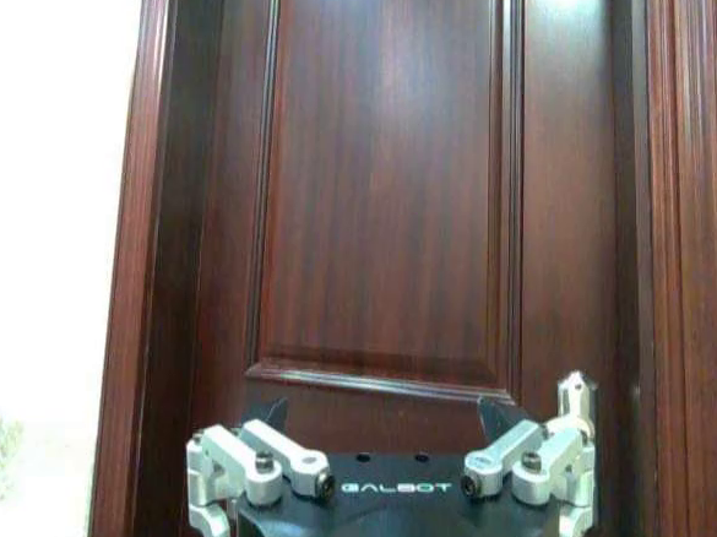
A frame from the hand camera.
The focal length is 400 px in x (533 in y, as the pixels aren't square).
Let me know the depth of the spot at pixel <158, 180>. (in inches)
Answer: Approximately 26.7 in.
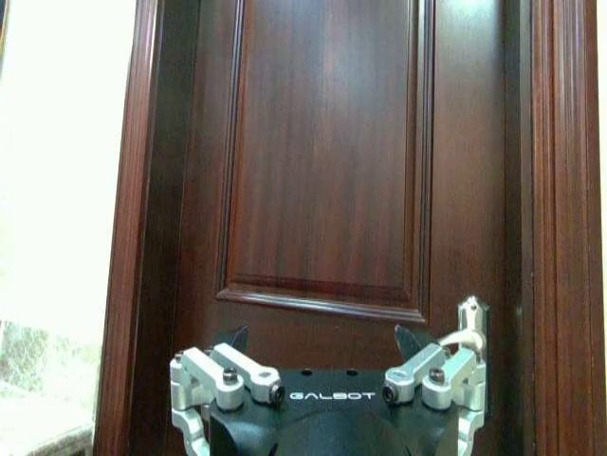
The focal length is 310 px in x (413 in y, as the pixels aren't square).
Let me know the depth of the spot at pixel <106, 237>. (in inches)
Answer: Approximately 27.7 in.
